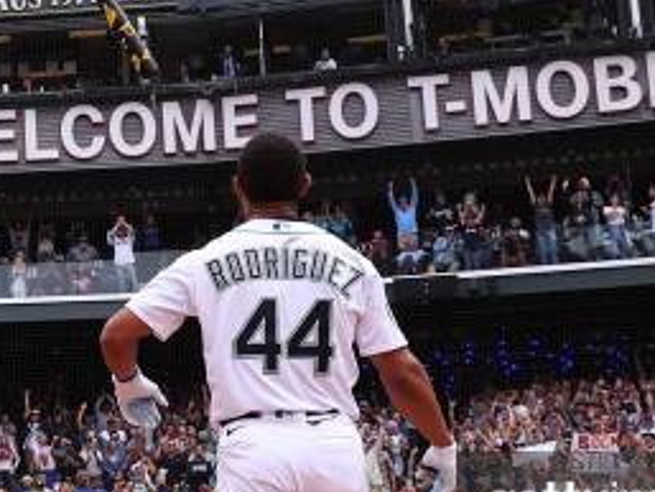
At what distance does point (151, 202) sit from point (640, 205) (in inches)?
442

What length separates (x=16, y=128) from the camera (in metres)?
34.5

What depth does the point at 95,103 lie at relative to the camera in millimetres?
34341

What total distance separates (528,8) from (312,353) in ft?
105

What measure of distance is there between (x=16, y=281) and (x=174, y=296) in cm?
2516

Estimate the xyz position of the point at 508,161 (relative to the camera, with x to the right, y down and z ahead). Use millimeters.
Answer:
(4008, -1852, 33751)

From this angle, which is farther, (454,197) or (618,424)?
(454,197)

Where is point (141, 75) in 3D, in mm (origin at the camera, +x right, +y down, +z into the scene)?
(-4439, -4058, 36414)

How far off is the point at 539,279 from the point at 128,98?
1048 centimetres

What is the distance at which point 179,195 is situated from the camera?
3540 cm

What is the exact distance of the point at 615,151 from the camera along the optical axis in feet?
109

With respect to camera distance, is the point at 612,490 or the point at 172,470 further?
the point at 172,470

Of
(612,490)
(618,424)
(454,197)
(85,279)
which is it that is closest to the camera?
(612,490)

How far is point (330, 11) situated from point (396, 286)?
9688 mm

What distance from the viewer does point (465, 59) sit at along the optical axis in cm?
3296

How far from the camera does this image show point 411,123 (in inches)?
1303

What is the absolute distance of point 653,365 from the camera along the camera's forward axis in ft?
99.6

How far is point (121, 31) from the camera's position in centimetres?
3220

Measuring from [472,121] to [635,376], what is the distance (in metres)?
6.67

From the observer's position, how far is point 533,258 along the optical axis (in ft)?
97.0

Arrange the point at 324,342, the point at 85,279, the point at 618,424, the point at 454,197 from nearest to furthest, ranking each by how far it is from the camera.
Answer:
the point at 324,342, the point at 618,424, the point at 85,279, the point at 454,197

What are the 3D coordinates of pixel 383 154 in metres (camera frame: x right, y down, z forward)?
(1.26, -2.04, 34.12)
